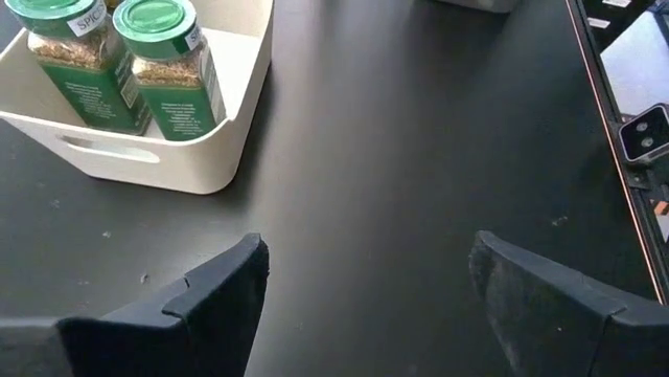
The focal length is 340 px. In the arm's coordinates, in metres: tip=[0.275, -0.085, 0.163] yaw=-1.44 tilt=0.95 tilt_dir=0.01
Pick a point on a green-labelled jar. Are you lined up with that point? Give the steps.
Green-labelled jar: pixel (157, 26)
Where the gripper would land if lowered straight down: (315, 339)
Error right in the image ≈ -0.109 m
Error up in the image ≈ 0.135 m
Image right, in the arm's axes = (cos(yaw), sin(yaw)) = (cos(-1.44), sin(-1.44)) = (0.130, -0.991)
Image up, in the arm's axes = (-sin(yaw), cos(yaw)) = (0.991, 0.130)
Move = error right × image right + error up × image up = -0.109 × (0.130, -0.991) + 0.135 × (0.991, 0.130) = (0.120, 0.126) m
Target = tip + move = (0.275, -0.085) + (0.120, 0.126) = (0.395, 0.041) m
Length of the move = √(0.120² + 0.126²) = 0.174 m
Lined up (within 0.02 m)? 0.174 ≥ 0.02, so no
